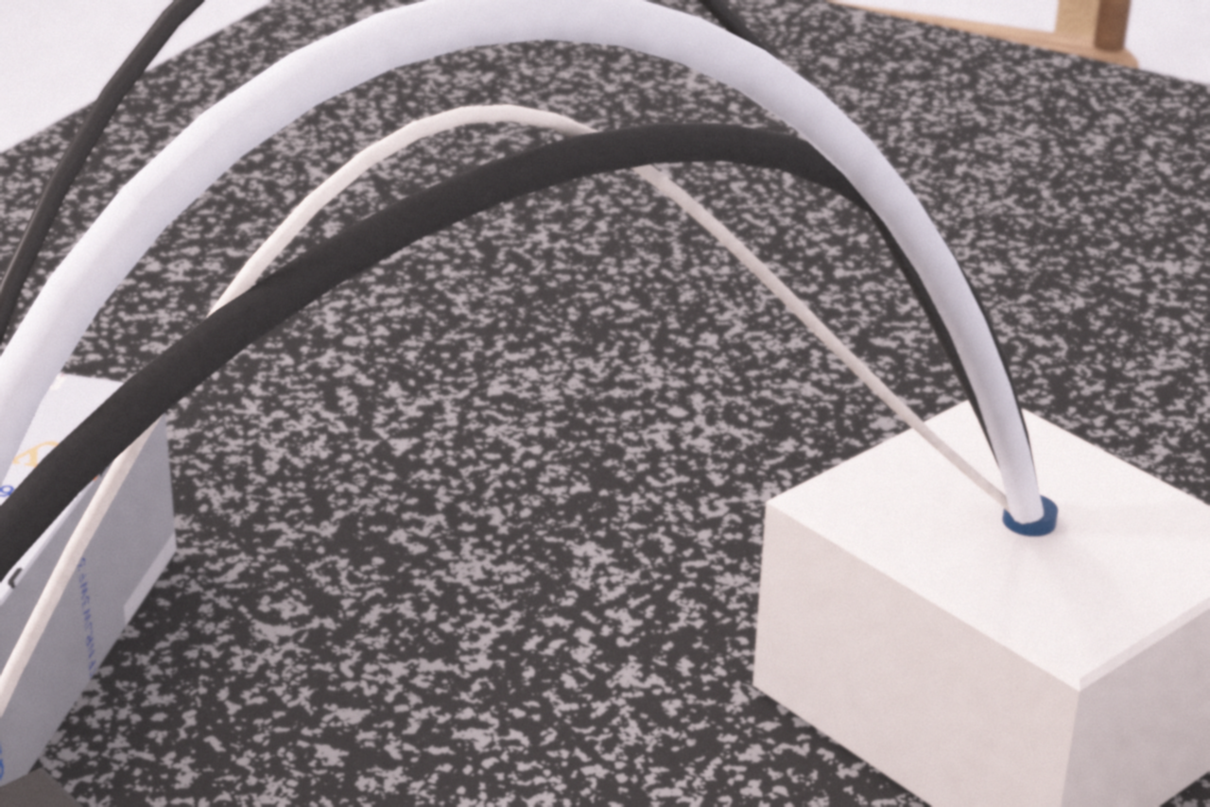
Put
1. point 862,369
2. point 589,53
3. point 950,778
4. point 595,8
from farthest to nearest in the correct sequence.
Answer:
point 589,53
point 950,778
point 862,369
point 595,8

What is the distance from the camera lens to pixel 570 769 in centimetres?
71.4

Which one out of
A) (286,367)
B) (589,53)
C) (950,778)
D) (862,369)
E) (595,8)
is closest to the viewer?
(595,8)

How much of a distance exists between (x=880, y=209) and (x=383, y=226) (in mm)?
133

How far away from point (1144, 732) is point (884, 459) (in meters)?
0.114

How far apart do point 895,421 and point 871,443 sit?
19mm

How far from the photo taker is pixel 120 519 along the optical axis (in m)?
0.750

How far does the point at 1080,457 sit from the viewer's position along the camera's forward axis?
734mm

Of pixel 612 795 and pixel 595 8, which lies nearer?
pixel 595 8

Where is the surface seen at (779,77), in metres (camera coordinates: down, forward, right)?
(-0.065, 0.476, 0.035)

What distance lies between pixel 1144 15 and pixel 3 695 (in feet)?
10.240

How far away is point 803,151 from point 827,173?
0.045 feet

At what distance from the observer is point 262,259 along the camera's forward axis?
43.8cm

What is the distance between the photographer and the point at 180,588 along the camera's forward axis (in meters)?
0.787

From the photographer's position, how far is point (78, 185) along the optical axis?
1.035 metres

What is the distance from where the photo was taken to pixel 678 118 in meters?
1.110

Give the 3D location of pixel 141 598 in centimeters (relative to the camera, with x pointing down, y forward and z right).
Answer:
(6.3, 77.8, -15.0)

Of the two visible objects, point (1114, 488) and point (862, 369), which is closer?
point (862, 369)

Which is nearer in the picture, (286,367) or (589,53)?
(286,367)

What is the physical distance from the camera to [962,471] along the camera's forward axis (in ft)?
2.218

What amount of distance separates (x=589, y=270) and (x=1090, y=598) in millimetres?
358

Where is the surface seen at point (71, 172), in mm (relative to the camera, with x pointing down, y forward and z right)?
(-40, 413, -92)

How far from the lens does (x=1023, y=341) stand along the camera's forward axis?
94.1cm
